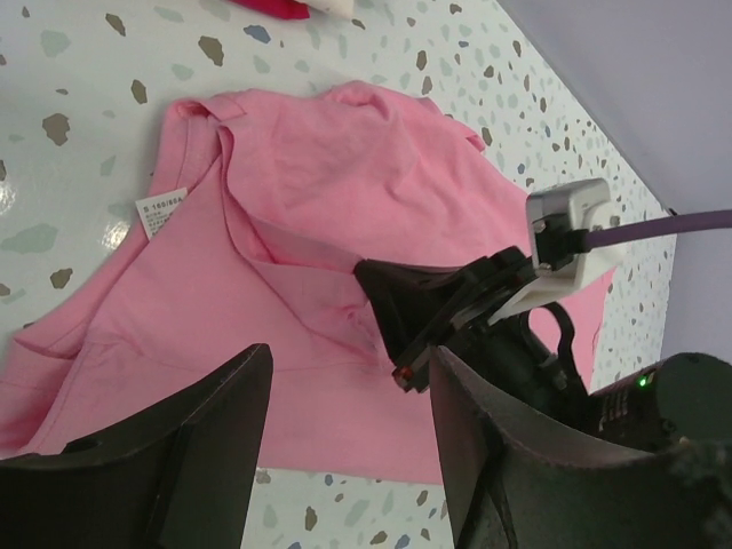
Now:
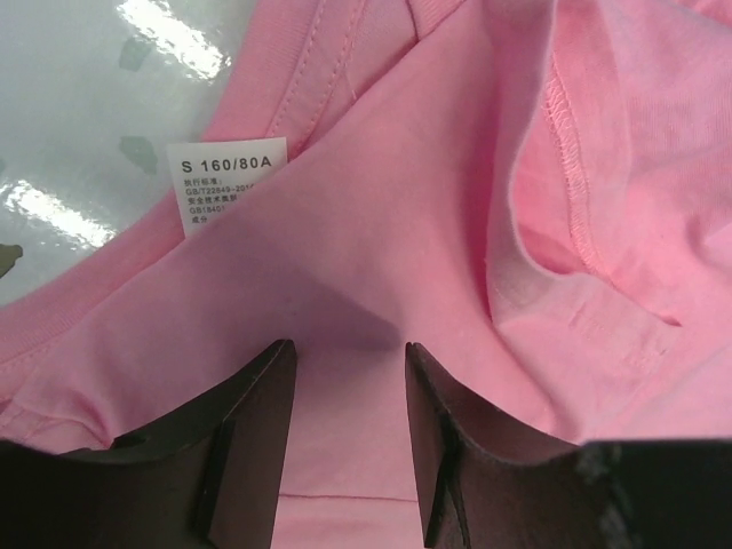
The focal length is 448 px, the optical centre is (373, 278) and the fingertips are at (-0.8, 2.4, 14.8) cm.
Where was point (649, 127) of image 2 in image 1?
[335, 148]
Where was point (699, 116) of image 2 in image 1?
[354, 138]
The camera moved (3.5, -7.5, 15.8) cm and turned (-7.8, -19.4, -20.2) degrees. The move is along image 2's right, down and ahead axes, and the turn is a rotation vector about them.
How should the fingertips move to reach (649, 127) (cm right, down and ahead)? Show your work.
Match in image 1: (335, 148)
Lens distortion: small
Without the rotation = (335, 148) rotated by (7.8, 19.4, 20.2) degrees = (553, 94)
Shift in x = 553 - 649 = -96 px
Pixels from centre = 553 - 373 = 180 px
Depth = (focal length * move right - pixels from centre * move ahead) / shift = (448 * 3.5 - 180 * 15.8) / (-96) = (1568 - 2844) / (-96) = -1276 / (-96) = 13.3 cm
Right of the camera ~ 8.4 cm
Down from the camera ~ -4.5 cm
From the fingertips = (right, down, depth) - fingertips = (8.4, -4.5, 13.3) - (-0.8, 2.4, 14.8) = (9.2, -6.9, -1.5) cm
Between the fingers? no
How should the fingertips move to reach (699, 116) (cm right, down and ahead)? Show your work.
Match in image 1: (354, 138)
Lens distortion: small
Without the rotation = (354, 138) rotated by (7.8, 19.4, 20.2) degrees = (579, 87)
Shift in x = 579 - 699 = -120 px
Pixels from centre = 579 - 373 = 206 px
Depth = (focal length * move right - pixels from centre * move ahead) / shift = (448 * 3.5 - 206 * 15.8) / (-120) = (1568 - 3254.8) / (-120) = -1686.8 / (-120) = 14.1 cm
Right of the camera ~ 10.5 cm
Down from the camera ~ -5.1 cm
From the fingertips = (right, down, depth) - fingertips = (10.5, -5.1, 14.1) - (-0.8, 2.4, 14.8) = (11.3, -7.5, -0.7) cm
Between the fingers? no
